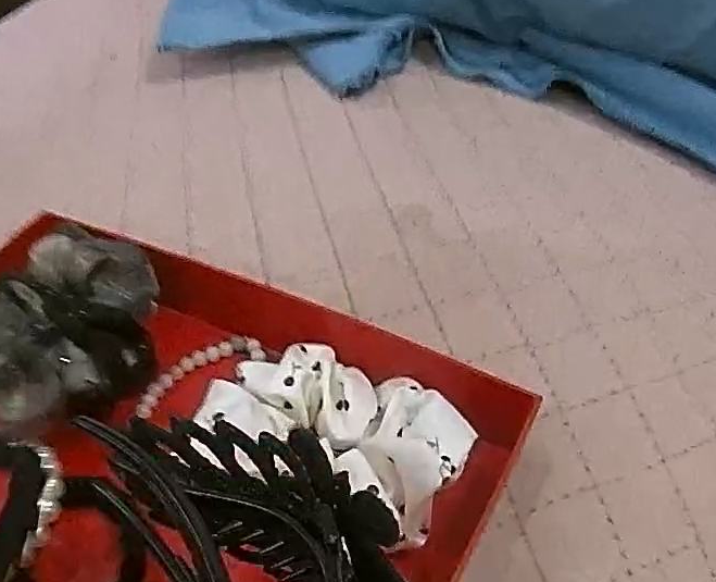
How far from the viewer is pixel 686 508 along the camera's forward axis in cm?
21.8

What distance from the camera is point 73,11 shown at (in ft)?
1.957

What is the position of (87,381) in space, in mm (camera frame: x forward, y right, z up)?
(215, -93, -29)

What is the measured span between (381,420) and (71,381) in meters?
0.107

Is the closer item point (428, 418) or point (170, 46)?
point (428, 418)

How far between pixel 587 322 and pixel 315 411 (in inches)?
5.55

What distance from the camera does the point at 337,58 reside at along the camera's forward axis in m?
0.437

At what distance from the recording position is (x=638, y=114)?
410 millimetres

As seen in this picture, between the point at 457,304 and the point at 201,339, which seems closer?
the point at 201,339

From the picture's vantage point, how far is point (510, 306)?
0.955 ft

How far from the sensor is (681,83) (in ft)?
1.307

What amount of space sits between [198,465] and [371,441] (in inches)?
2.70

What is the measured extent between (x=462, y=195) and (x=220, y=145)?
146mm

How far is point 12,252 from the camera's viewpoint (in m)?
0.274

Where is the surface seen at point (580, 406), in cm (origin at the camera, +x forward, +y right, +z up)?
(25.2, 8.9, -4.2)

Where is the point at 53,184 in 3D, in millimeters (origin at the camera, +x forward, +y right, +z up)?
(371, -179, 71)

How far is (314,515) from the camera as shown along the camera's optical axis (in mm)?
125

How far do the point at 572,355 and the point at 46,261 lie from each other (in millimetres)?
218

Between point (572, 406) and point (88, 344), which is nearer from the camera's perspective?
point (88, 344)

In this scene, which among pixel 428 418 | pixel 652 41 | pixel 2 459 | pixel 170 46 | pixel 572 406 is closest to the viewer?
pixel 428 418

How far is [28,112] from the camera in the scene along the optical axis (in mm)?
450

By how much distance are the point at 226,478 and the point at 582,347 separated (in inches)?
7.40

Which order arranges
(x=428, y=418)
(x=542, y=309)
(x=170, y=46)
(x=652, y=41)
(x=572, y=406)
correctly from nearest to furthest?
(x=428, y=418), (x=572, y=406), (x=542, y=309), (x=652, y=41), (x=170, y=46)
